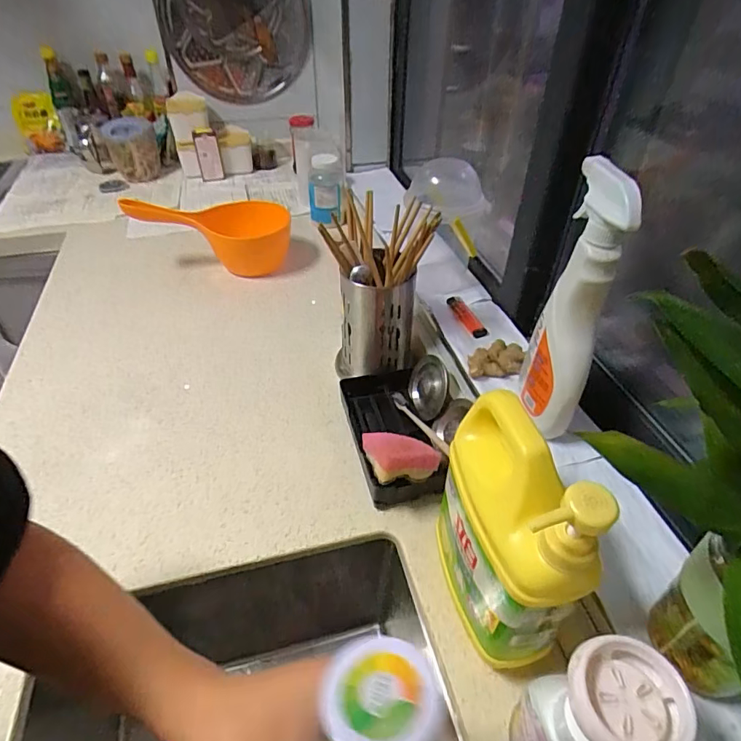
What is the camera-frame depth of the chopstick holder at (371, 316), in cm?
67.9
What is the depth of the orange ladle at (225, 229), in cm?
89.5
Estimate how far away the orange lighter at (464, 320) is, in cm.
67.6
